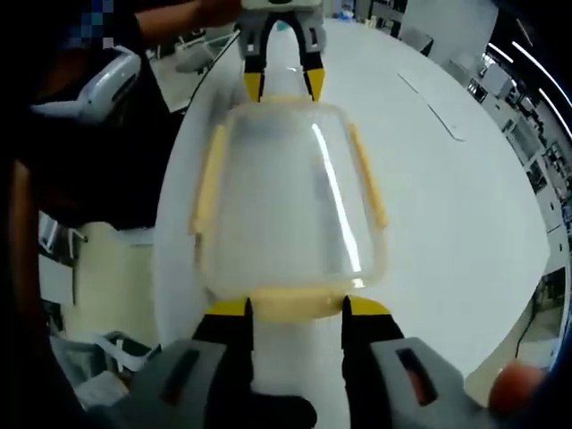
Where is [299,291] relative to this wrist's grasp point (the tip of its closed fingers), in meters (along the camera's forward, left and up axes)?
(-0.007, 0.008, 0.005)

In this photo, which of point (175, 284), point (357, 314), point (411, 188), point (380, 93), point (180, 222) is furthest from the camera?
point (380, 93)

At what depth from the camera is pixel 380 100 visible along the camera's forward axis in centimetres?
31.8

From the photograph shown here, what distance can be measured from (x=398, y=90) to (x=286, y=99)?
1.185 feet

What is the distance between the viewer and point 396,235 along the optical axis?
0.670ft

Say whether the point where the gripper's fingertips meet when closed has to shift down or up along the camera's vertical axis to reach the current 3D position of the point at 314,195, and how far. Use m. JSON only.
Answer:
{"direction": "up", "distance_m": 0.081}

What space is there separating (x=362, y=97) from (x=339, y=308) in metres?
0.385

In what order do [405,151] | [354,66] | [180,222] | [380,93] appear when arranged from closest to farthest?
[180,222] → [405,151] → [380,93] → [354,66]

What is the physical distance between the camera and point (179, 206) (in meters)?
0.216

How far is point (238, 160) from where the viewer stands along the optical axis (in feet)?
0.780

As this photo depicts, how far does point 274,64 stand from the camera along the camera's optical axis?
15.09 inches

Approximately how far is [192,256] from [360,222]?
0.652 feet

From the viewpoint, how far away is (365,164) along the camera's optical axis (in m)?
0.159

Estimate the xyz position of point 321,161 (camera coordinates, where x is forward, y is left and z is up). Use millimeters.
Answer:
(242, -34, 74)

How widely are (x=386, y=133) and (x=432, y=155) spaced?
0.097 metres

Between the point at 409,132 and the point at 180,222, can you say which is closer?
the point at 180,222

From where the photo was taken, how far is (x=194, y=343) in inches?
2.11

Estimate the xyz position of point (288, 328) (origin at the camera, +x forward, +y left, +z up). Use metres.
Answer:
(0.166, 0.007, -0.112)

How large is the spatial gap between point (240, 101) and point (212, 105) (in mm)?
61

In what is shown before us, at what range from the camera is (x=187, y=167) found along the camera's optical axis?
24.2 centimetres

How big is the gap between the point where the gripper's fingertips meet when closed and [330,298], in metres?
0.016

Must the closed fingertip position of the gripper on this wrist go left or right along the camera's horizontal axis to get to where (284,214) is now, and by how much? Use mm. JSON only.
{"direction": "left", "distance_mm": 23}

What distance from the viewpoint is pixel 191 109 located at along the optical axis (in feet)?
0.997

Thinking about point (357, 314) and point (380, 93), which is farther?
point (380, 93)

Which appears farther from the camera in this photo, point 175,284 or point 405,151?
point 405,151

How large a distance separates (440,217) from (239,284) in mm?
279

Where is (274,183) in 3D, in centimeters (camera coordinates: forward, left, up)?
(22.7, 2.5, 4.1)
